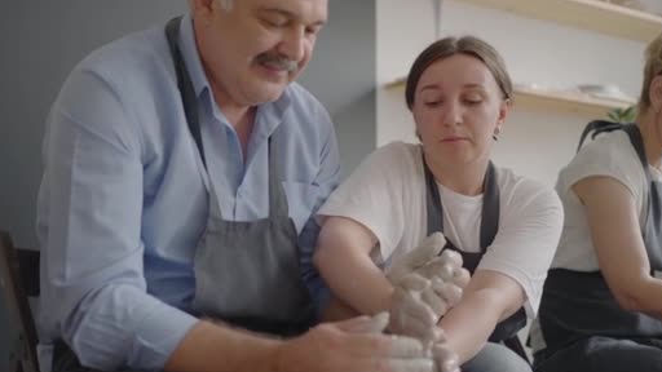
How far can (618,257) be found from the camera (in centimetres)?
142

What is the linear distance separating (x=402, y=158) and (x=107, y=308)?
646mm

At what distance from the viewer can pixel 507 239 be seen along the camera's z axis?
1.21m

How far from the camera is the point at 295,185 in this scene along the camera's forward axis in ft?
4.15

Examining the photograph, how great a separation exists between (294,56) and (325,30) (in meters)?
1.10

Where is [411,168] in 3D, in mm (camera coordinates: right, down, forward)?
(148, -32, 1336)

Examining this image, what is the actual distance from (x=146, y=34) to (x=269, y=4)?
226 millimetres

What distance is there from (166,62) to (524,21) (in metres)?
1.99

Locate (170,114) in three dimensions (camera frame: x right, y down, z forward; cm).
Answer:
(-24, -11, 110)

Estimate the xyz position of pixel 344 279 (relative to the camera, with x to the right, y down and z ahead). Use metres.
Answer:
(0.02, 0.15, 1.15)

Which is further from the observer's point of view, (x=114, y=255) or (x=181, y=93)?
(x=181, y=93)

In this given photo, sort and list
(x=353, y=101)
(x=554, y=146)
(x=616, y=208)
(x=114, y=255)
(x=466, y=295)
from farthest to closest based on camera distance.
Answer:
(x=554, y=146)
(x=353, y=101)
(x=616, y=208)
(x=466, y=295)
(x=114, y=255)

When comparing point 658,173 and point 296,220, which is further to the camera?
point 658,173

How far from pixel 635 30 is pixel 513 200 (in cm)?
196

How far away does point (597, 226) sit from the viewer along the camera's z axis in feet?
4.79

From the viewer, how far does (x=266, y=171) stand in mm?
1217

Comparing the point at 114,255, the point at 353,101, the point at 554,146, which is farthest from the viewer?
the point at 554,146

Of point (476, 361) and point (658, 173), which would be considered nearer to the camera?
point (476, 361)

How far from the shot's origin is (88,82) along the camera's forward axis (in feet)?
3.32

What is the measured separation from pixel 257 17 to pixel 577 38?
218cm

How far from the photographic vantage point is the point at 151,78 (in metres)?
1.10

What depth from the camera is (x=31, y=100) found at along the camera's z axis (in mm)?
1704

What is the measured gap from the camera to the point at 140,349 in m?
0.88
